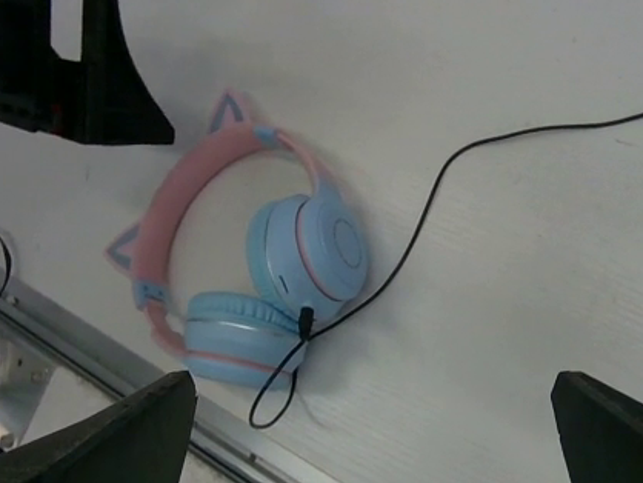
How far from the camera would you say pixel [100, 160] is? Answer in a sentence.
The distance from the camera to pixel [100, 160] is 22.8 in.
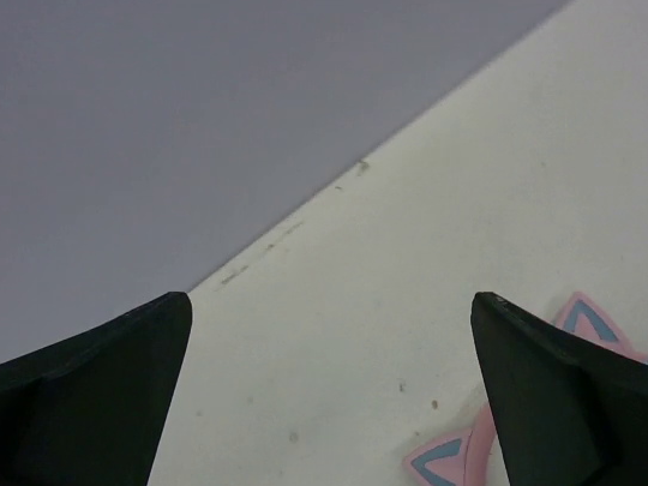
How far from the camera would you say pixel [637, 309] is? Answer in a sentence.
The distance from the camera to pixel [637, 309] is 12.7 in.
